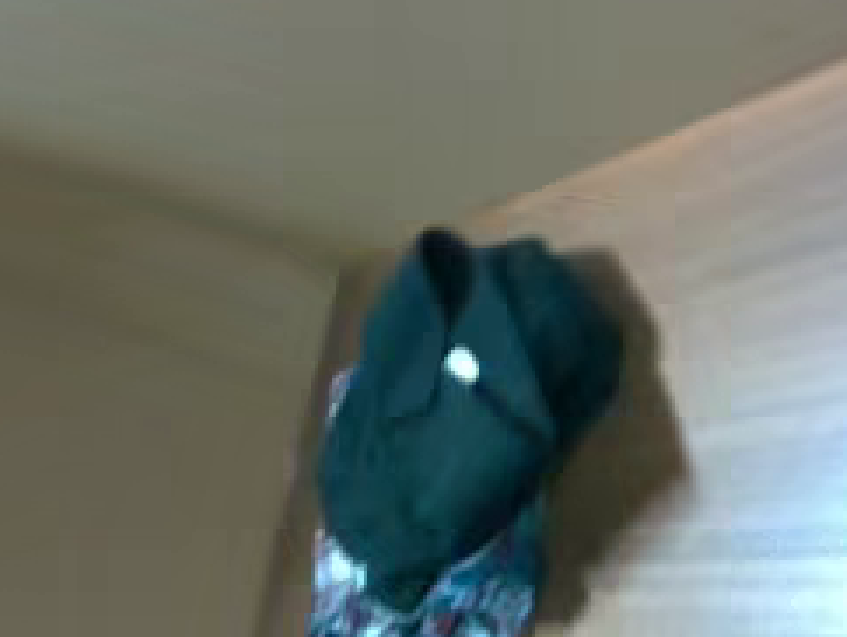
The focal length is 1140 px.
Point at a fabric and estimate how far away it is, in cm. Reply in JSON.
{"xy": [488, 337], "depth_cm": 62.1}
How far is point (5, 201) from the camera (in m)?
0.93
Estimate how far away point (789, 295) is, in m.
0.52
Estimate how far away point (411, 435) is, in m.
0.64
